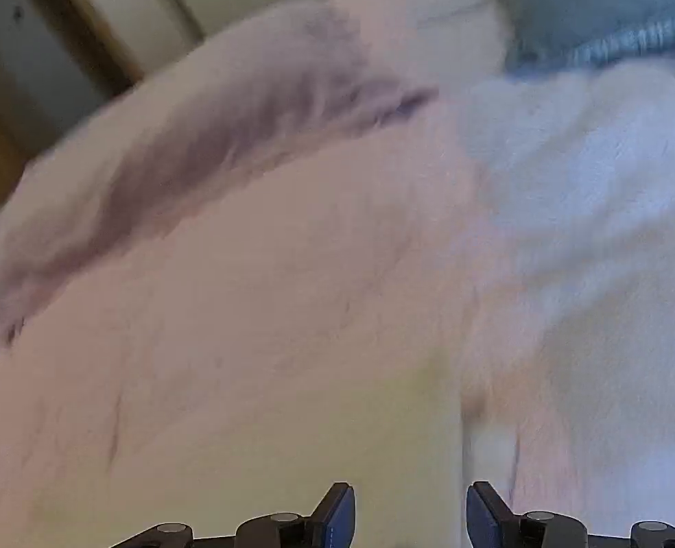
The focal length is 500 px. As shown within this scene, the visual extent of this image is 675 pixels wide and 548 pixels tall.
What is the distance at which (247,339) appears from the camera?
0.376 metres

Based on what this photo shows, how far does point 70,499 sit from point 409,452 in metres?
0.301

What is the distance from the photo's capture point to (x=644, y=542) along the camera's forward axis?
0.224 ft

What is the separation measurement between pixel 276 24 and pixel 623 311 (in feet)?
1.691

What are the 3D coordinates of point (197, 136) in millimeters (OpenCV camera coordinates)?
(-153, -153, 530)

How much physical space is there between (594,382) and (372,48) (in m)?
0.468

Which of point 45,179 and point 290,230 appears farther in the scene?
point 45,179

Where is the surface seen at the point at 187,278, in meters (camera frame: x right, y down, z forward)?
(-0.140, 0.000, 0.465)

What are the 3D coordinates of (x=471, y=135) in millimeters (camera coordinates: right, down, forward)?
(110, -121, 414)

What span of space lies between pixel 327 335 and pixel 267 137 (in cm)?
26.4

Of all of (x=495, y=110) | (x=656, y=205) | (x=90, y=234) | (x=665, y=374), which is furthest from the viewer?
(x=90, y=234)

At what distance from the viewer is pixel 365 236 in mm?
390

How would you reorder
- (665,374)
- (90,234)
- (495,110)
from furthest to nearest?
(90,234), (495,110), (665,374)

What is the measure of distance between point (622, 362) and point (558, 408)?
4.4 centimetres

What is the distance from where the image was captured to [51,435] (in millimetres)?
431

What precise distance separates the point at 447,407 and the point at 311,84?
1.192 ft

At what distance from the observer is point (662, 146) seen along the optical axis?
31.8 cm

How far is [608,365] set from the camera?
0.780ft

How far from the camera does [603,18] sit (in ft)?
1.202

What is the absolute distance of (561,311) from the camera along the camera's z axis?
0.274 metres

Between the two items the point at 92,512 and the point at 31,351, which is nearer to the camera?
the point at 92,512

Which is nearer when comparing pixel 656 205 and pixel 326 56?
pixel 656 205

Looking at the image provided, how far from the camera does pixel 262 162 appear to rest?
52.2 cm
